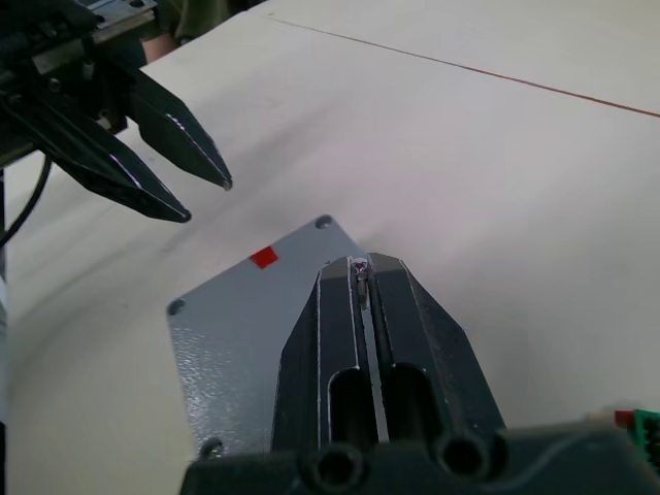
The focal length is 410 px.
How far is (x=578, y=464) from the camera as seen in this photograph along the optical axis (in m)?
0.045

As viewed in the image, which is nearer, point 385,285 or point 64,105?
point 385,285

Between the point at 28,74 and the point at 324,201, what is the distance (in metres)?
0.156

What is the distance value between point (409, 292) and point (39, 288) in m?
0.273

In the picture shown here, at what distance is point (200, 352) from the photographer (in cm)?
13.7

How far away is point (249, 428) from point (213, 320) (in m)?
0.043

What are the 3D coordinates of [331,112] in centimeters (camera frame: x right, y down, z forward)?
(0.1, -10.6, 32.5)

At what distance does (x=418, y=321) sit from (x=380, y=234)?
0.154 meters

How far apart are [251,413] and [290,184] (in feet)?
0.587

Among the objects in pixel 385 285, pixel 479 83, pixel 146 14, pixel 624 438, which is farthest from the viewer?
pixel 479 83

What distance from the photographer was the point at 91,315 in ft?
0.756

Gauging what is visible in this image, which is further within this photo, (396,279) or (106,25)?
(106,25)

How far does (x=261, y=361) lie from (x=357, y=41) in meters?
0.381

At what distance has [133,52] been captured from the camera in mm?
167

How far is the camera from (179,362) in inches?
5.34

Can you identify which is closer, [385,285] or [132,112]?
[385,285]

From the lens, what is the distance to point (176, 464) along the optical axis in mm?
163

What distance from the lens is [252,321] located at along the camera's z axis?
0.140 meters

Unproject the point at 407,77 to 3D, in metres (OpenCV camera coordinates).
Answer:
(0.065, -0.140, 0.337)

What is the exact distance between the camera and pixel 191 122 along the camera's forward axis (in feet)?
0.500

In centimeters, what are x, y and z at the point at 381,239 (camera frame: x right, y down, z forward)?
(2.8, -0.3, 21.9)

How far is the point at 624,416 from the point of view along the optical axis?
0.134m

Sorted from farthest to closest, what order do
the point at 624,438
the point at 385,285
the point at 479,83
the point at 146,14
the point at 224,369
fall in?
the point at 479,83
the point at 146,14
the point at 224,369
the point at 385,285
the point at 624,438
